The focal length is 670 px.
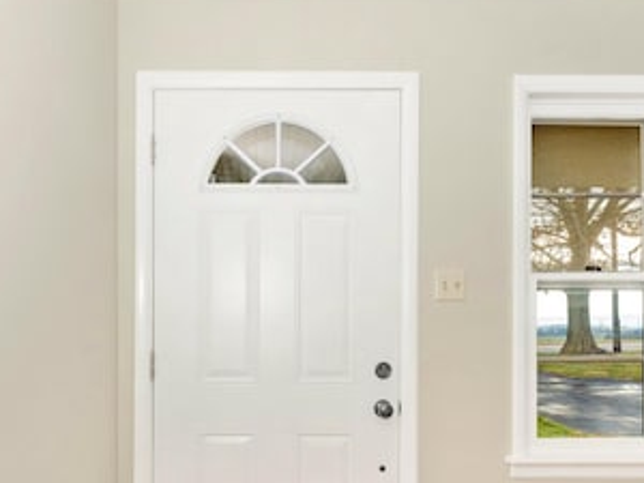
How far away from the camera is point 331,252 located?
244 cm

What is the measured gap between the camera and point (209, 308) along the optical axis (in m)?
2.39

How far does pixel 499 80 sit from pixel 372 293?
892mm

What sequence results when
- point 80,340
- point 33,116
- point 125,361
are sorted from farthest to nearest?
point 125,361
point 80,340
point 33,116

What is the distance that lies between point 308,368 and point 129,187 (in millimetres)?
916

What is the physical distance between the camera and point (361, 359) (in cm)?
242

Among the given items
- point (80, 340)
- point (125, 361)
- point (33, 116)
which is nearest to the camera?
point (33, 116)

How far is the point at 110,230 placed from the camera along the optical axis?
2.27 m

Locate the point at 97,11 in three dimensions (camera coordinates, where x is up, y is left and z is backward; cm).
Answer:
(72, 71, -216)

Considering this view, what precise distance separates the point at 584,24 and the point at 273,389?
1.74 metres

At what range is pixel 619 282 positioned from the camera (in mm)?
2626

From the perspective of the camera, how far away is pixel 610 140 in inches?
106

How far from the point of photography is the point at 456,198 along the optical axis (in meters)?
2.51

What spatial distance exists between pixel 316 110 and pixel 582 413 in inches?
59.7

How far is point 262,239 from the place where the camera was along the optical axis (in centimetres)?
243

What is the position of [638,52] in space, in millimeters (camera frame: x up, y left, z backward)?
(663, -1129, -2646)

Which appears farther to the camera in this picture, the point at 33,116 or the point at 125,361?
the point at 125,361

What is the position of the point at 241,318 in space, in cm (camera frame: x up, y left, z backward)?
(-28, 30, -240)

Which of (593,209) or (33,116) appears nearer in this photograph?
(33,116)

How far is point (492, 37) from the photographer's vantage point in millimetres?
2593

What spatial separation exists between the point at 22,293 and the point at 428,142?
158cm

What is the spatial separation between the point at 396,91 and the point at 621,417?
149 centimetres
